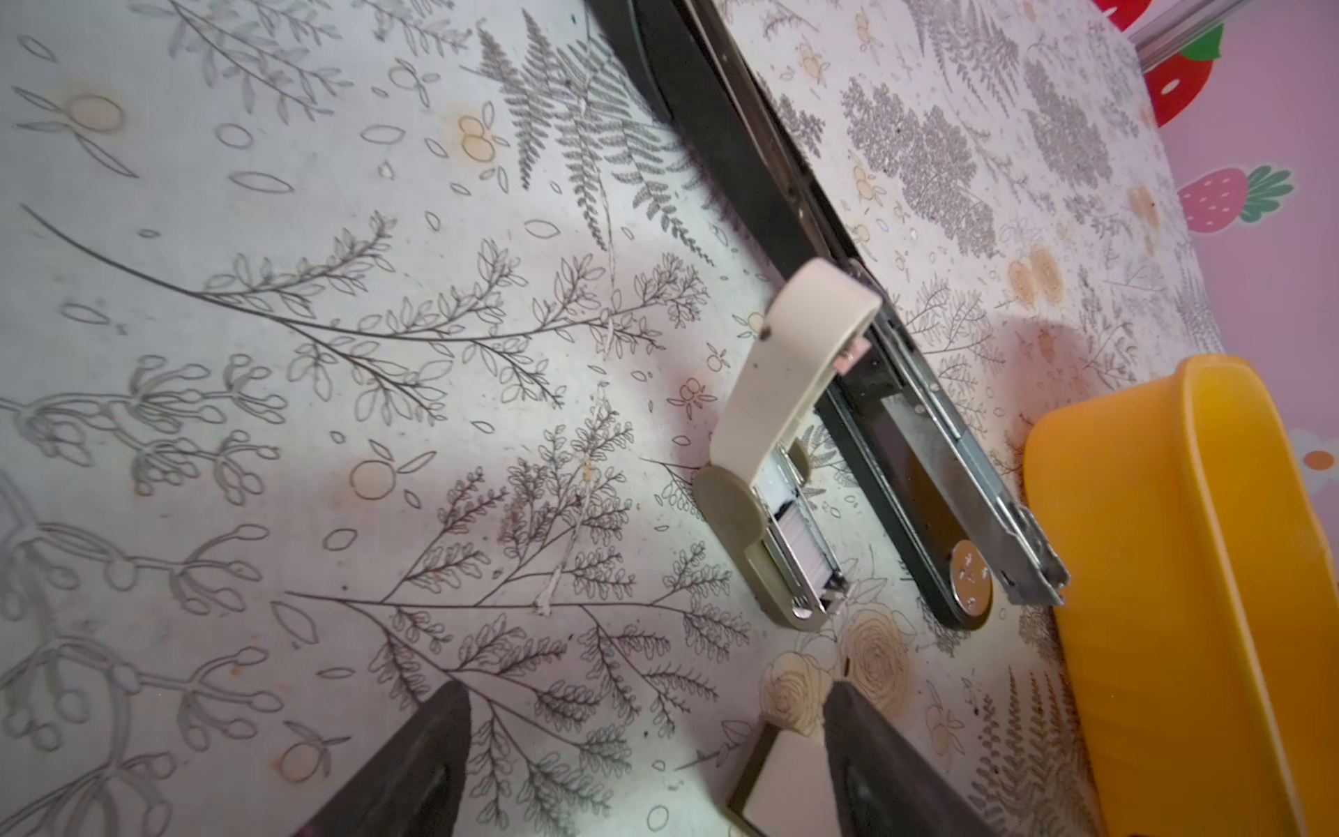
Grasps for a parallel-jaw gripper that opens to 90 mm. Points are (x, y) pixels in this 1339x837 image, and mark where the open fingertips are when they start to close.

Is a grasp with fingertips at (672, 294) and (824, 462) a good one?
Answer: Yes

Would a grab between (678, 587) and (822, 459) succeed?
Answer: Yes

